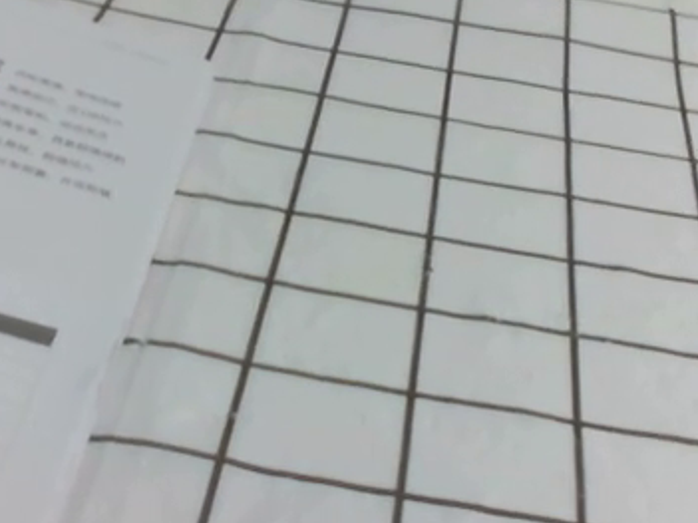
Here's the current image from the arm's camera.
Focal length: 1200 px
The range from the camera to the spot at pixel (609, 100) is 0.49 meters.
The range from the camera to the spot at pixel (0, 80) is 0.42 meters.
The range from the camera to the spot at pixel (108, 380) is 0.33 meters.
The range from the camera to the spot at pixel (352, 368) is 0.35 meters.
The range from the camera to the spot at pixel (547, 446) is 0.33 meters.
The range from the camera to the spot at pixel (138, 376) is 0.33 meters.
